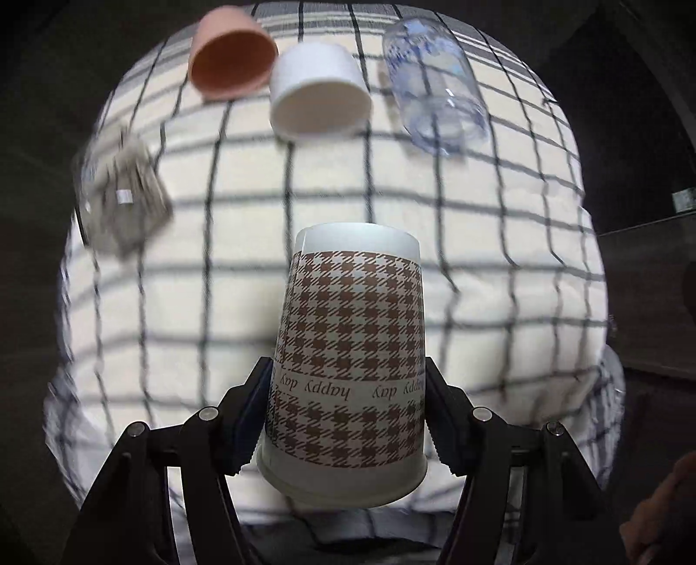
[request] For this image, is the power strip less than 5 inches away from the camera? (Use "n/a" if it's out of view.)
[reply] n/a
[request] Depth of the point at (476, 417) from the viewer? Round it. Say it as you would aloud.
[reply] three inches
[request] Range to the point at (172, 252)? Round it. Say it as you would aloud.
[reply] seven inches
